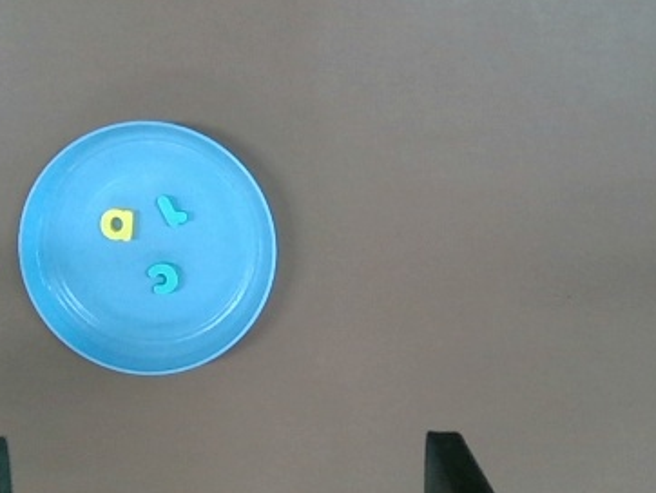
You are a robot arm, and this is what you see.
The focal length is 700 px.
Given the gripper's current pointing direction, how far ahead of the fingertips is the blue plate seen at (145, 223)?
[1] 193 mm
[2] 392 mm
[2]
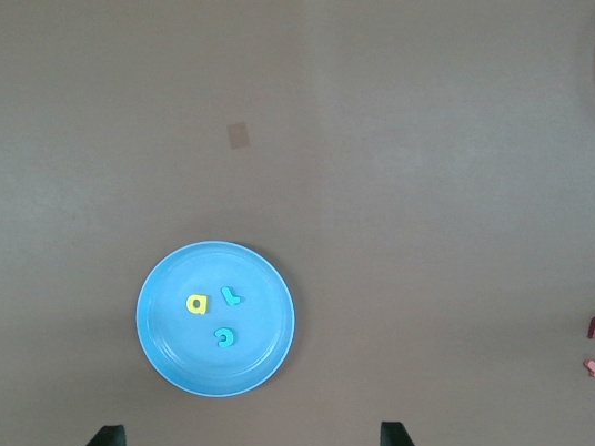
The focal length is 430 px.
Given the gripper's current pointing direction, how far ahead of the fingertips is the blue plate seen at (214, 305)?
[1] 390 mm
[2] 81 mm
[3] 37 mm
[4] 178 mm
[1]
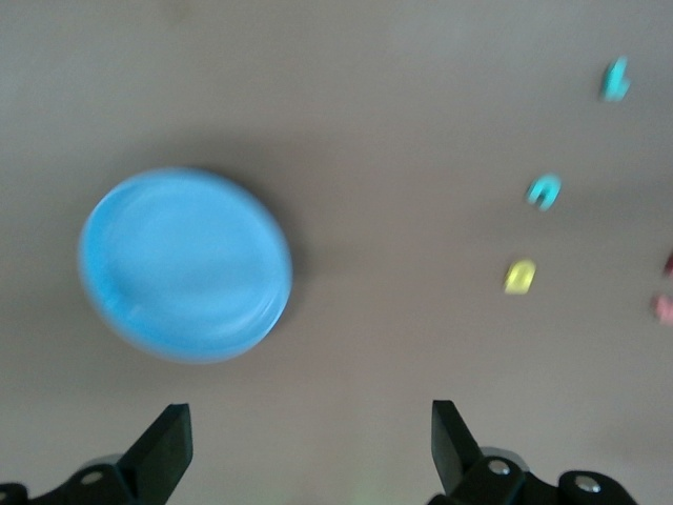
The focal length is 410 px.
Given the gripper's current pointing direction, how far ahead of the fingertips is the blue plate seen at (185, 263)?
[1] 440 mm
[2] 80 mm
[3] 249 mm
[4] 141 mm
[3]
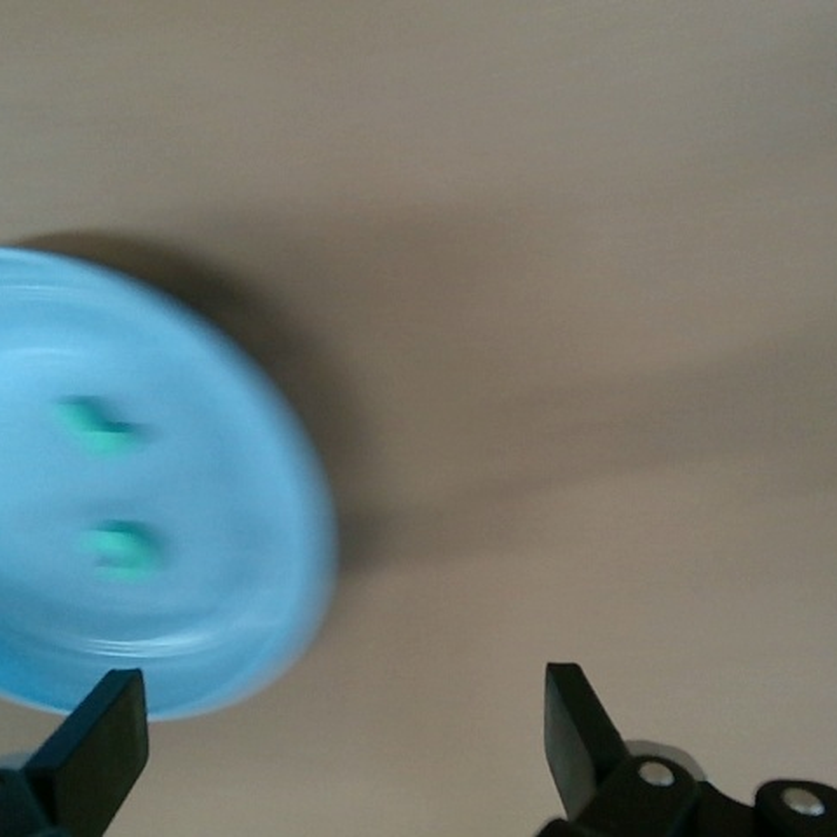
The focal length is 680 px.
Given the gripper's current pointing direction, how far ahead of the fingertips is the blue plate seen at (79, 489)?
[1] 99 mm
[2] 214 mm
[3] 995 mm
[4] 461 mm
[1]
